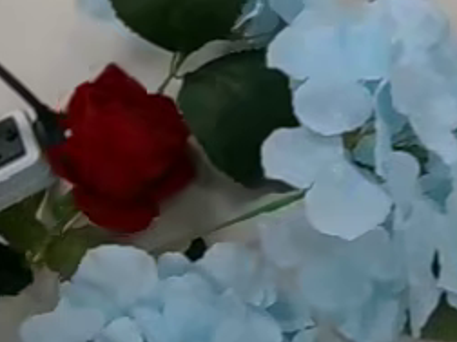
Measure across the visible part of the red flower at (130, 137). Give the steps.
Physical span: about 8.0 cm
Opposite edges: (74, 196), (168, 98)
Span in the image = sqrt((168 - 74)^2 + (196 - 98)^2) = 136 px
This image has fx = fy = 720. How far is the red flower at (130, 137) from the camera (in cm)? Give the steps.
Depth = focal length * physical span / span in the image = 720 * 8.0 / 136 = 42.4 cm
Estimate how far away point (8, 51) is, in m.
0.592
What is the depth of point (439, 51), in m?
0.335
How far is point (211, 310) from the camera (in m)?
0.314
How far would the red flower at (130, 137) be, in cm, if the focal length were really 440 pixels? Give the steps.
Depth = focal length * physical span / span in the image = 440 * 8.0 / 136 = 25.9 cm
